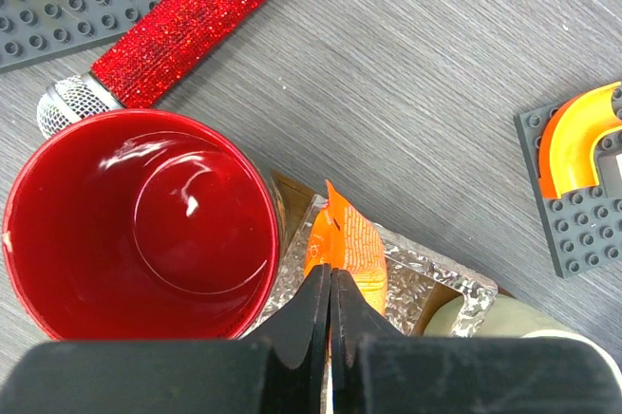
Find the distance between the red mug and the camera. 25.3 centimetres
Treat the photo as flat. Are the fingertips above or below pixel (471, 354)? above
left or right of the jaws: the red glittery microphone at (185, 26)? left
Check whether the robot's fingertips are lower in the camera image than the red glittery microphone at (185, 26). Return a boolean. true
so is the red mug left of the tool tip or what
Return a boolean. true
